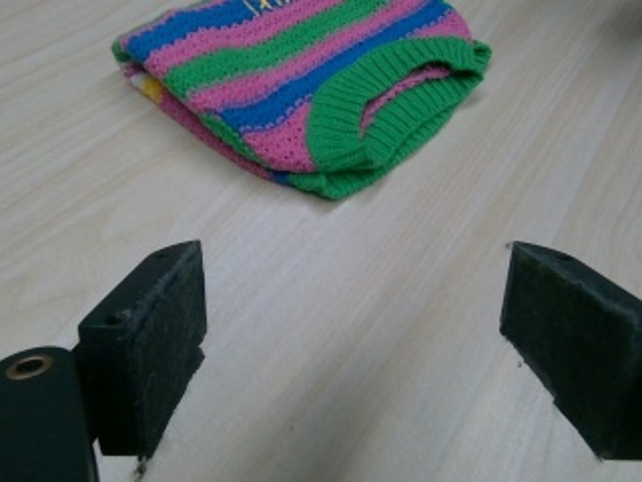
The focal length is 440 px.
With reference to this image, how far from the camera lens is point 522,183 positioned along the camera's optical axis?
7.80 inches

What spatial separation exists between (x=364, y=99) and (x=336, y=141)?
0.028 meters

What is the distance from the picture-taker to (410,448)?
0.443 feet

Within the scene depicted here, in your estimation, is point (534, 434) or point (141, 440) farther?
point (534, 434)

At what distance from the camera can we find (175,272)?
8.3 centimetres

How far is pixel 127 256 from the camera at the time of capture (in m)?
0.163

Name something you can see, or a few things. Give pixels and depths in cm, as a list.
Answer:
- garment [293,75]: 20.2 cm

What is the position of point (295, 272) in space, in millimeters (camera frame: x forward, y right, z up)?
(166, -10, -12)

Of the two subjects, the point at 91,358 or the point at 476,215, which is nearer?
the point at 91,358

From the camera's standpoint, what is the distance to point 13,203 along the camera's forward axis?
171 millimetres

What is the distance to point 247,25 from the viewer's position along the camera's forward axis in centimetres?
21.3

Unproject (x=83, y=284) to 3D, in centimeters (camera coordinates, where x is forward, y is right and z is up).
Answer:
(15.6, -8.7, -1.6)

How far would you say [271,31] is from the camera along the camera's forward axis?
0.216m

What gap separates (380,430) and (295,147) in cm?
11.1

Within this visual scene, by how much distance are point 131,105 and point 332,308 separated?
0.457ft

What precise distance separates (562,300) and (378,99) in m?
0.150

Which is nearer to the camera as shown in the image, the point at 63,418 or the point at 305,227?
the point at 63,418

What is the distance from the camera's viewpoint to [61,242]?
16.4 centimetres
